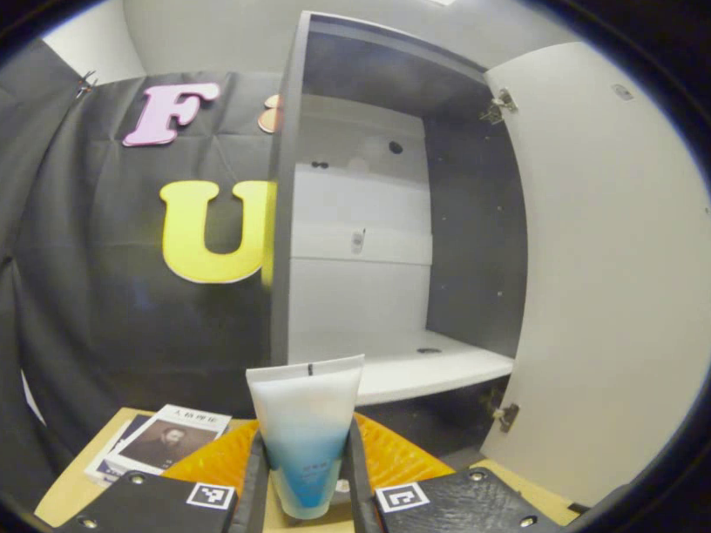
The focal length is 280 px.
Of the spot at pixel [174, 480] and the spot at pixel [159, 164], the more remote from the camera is the spot at pixel [159, 164].
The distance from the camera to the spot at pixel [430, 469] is 0.074 metres.
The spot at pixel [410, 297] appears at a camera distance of 0.613 metres.
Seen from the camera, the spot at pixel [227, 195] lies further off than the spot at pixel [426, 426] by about 0.218 metres.
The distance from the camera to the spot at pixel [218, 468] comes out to 0.068 metres.
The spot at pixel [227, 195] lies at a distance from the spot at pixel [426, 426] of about 0.795 metres.
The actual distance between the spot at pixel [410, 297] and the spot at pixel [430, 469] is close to 0.547 metres.
